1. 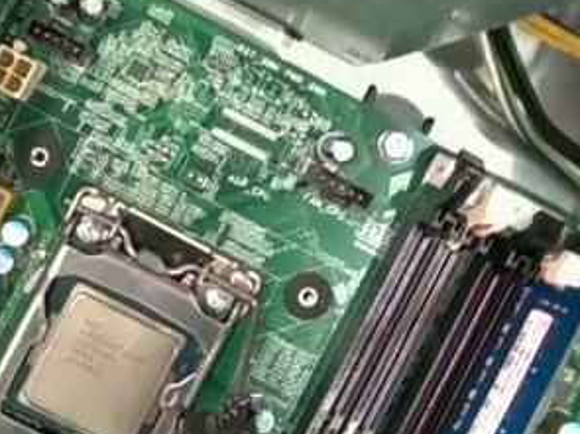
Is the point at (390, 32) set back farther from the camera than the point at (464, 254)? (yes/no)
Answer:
no
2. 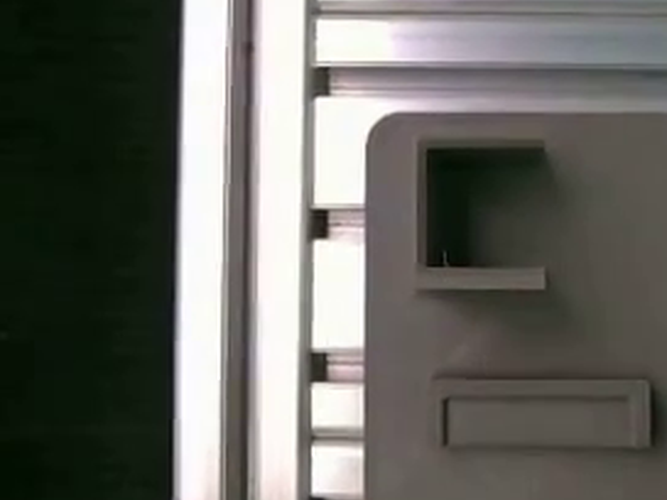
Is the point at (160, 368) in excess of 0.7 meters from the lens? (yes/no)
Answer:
yes
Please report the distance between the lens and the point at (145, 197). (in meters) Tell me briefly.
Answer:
The camera is 1.182 meters from the point at (145, 197).
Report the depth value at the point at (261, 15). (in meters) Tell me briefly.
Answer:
Its depth is about 0.281 meters.
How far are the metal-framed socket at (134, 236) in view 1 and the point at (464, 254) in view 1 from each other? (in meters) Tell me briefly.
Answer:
Close to 0.082 meters.
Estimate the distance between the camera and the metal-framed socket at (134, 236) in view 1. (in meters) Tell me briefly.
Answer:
0.191 meters.
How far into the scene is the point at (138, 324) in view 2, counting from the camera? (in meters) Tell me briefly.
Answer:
Its depth is about 1.177 meters.
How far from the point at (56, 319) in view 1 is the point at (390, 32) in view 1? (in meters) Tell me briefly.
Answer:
Straight line: 0.102 meters.
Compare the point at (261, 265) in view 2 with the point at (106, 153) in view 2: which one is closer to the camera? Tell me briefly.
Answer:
That's the point at (261, 265) in view 2.
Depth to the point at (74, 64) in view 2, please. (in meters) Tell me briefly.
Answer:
1.200 meters from the camera.
